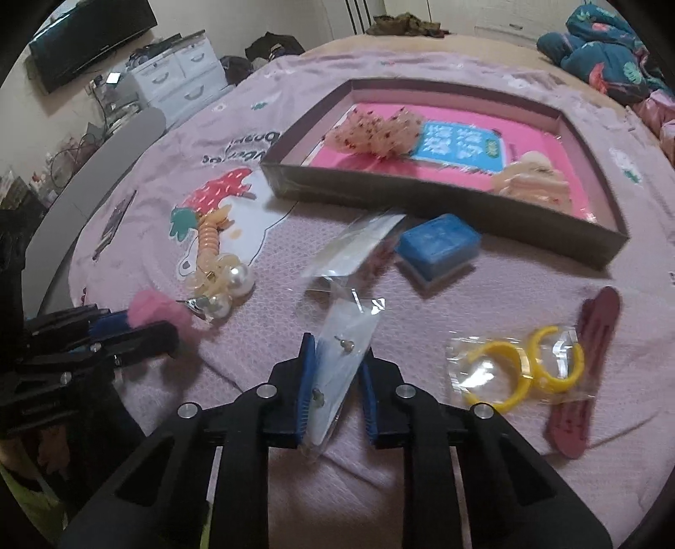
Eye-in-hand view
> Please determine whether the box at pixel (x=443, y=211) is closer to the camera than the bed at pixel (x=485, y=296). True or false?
False.
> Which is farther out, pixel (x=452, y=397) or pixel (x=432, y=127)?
Pixel (x=432, y=127).
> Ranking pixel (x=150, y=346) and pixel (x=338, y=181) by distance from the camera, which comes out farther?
Pixel (x=338, y=181).
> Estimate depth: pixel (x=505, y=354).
~106 millimeters.
